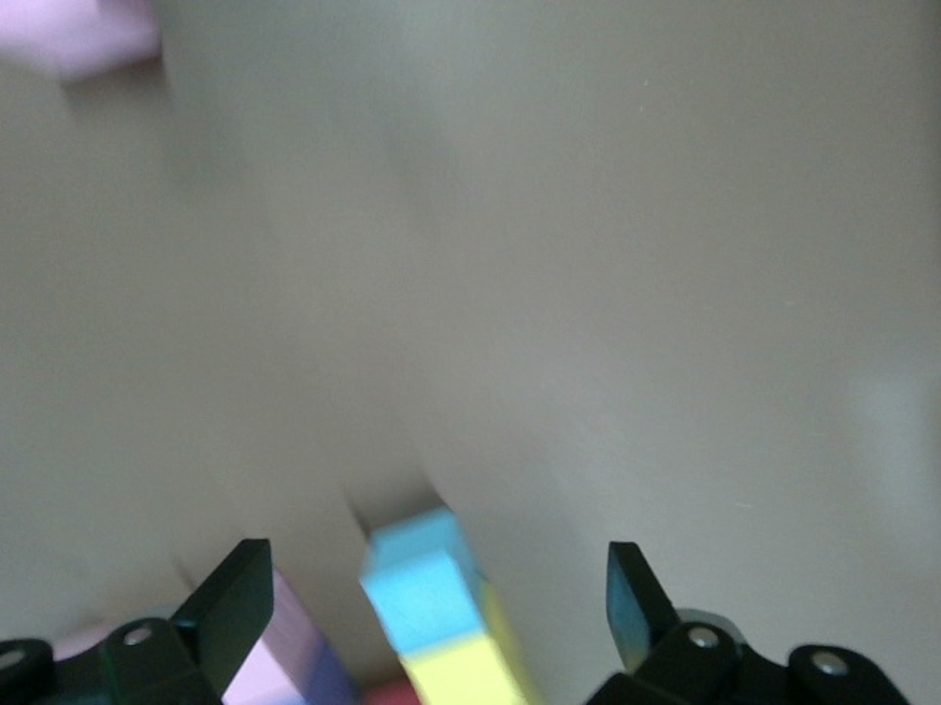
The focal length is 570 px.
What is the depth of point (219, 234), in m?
0.37
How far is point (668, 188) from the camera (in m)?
0.37
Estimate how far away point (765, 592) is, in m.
0.43
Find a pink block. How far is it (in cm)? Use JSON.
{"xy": [74, 40], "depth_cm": 30.4}
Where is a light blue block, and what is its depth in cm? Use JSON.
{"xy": [419, 579], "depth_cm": 35.2}
